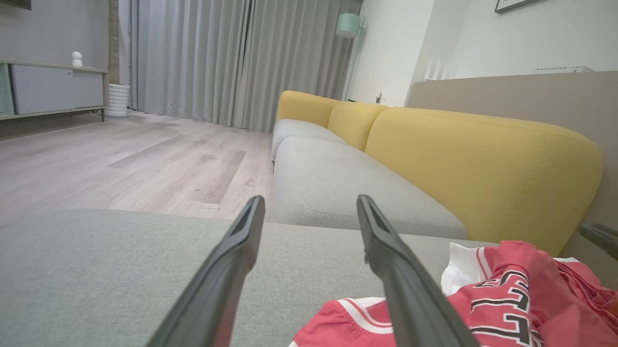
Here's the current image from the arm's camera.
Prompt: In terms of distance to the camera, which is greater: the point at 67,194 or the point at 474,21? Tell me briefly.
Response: Farther: the point at 474,21

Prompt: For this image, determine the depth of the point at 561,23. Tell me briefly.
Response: About 1.025m.

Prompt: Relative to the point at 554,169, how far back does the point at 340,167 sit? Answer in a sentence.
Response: It's 0.308m farther away.

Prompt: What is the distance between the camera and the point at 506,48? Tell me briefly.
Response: Close to 1.310m.

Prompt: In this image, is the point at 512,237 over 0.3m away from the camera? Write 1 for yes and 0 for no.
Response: 1

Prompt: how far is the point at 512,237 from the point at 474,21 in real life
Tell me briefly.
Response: Close to 1.640m.

